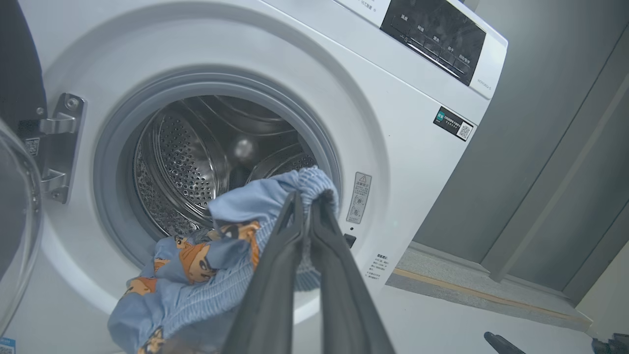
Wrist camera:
which one is more distant point 411,266 or point 437,111
Answer: Point 411,266.
which one is more distant point 267,41 or point 496,178
Answer: Point 496,178.
which one is more distant point 406,134 or point 130,100
Answer: Point 406,134.
Give me the range from the camera to point 251,26. I need it in millimeters.
Answer: 262 mm.
How far apart are point 130,100 and point 251,26 in real space, point to point? I need it in millimeters.
Answer: 159 mm.
